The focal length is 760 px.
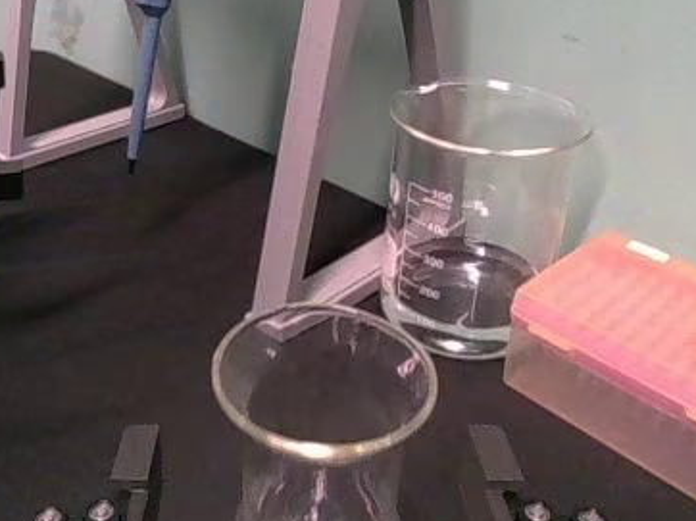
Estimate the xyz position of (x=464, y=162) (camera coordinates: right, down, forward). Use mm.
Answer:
(50, -43, 332)

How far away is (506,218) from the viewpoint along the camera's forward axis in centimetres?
34.8

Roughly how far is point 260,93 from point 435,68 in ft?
0.683

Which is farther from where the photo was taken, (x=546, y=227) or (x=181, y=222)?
(x=181, y=222)

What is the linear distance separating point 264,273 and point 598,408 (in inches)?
6.52

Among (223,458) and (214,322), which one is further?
(214,322)

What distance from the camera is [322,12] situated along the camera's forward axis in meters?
0.328

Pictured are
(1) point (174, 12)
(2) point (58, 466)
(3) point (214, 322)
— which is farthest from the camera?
(1) point (174, 12)

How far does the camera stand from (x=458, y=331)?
0.382 metres

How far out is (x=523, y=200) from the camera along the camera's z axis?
34.3 centimetres

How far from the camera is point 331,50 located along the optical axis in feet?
1.083

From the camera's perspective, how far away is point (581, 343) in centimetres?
33.9

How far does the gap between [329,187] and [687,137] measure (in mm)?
248

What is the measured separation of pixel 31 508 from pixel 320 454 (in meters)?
0.210

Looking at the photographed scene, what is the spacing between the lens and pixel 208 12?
0.578m

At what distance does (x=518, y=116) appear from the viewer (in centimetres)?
39.2

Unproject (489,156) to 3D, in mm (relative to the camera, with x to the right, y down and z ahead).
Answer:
(59, -44, 324)

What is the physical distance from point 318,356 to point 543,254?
0.717ft

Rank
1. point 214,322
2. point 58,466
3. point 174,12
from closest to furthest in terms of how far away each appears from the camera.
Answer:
point 58,466
point 214,322
point 174,12

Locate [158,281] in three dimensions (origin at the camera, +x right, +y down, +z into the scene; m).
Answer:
(-0.110, 0.012, 0.434)

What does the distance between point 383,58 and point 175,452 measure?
27.6 cm

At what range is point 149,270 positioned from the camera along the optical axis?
0.443 meters
